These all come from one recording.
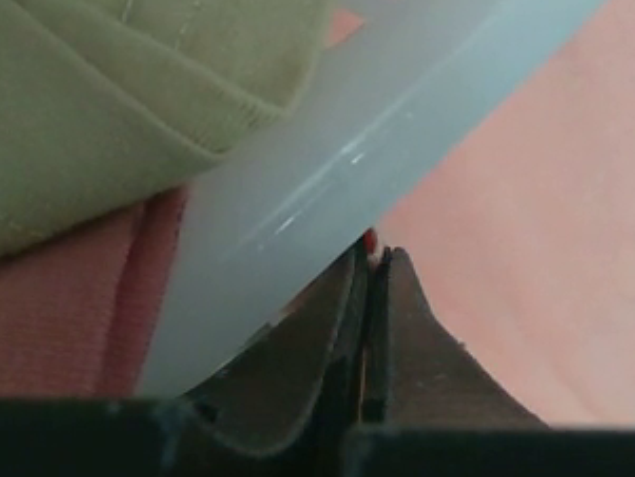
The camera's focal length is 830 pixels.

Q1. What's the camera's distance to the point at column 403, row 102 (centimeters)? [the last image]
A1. 10.2

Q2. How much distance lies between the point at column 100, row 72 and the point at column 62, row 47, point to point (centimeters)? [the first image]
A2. 0.4

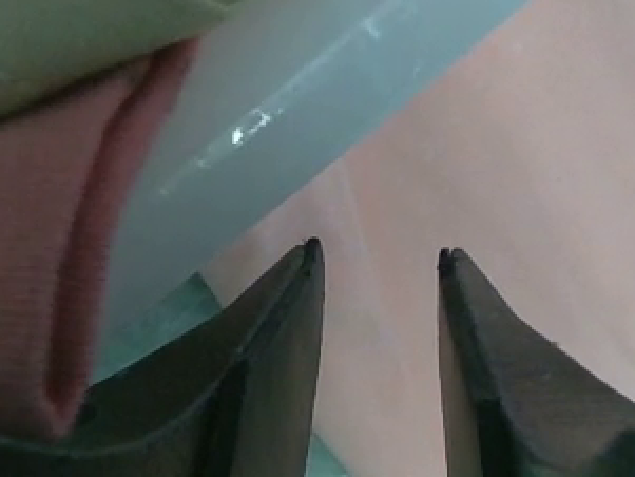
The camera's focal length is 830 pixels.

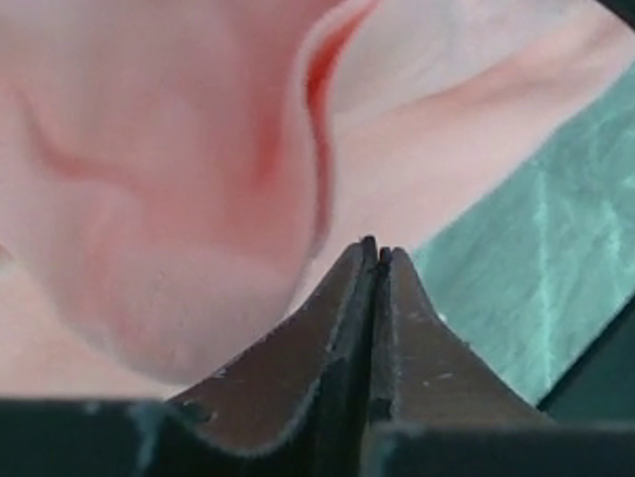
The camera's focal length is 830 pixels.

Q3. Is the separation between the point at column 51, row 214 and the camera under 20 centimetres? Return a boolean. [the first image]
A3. True

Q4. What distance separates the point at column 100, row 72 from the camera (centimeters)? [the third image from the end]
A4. 8.9

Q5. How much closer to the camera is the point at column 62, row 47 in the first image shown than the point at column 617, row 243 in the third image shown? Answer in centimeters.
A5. 20.3

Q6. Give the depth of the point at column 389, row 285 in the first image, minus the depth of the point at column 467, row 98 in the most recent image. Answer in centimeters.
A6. -8.9

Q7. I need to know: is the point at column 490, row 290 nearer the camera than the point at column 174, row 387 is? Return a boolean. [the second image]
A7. False

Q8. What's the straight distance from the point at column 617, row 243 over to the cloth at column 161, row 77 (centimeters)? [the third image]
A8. 19.0

